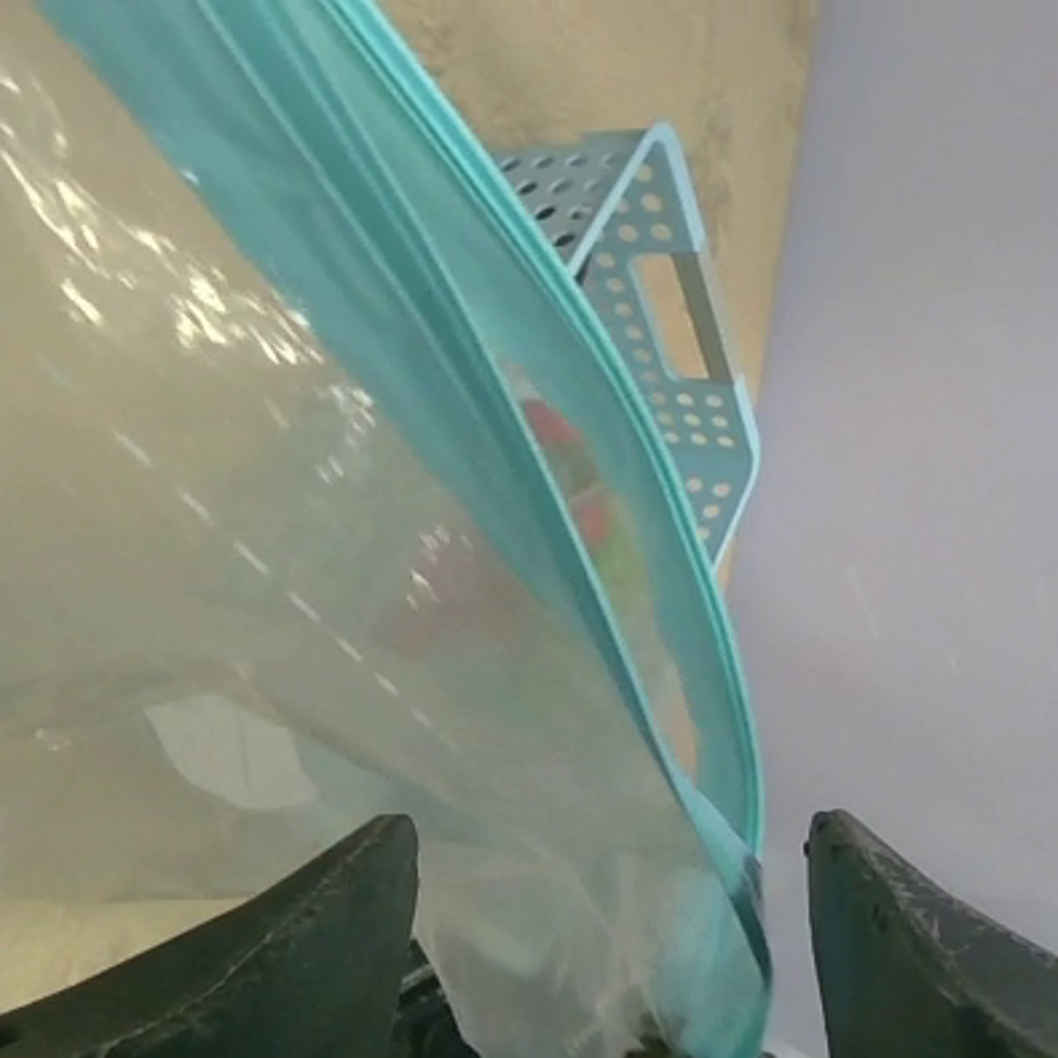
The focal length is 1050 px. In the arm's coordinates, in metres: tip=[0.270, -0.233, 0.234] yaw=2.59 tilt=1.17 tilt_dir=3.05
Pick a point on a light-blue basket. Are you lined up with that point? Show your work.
Light-blue basket: pixel (609, 199)
Going straight down, the gripper lands: left of the picture
Error right in the picture: about 0.249 m
Error up in the picture: about 0.083 m
Picture right, in the arm's axes = (cos(yaw), sin(yaw)) = (cos(2.59), sin(2.59)) = (-0.852, 0.524)
Picture up, in the arm's axes = (-sin(yaw), cos(yaw)) = (-0.524, -0.852)
Move = error right * picture right + error up * picture up = 0.249 * (-0.852, 0.524) + 0.083 * (-0.524, -0.852) = (-0.256, 0.060) m
Target = tip + move = (0.270, -0.233) + (-0.256, 0.060) = (0.014, -0.173) m
Length of the move = sqrt((-0.256)^2 + 0.060^2) = 0.263 m
Lined up (within 0.02 m)? 0.263 >= 0.02, so no
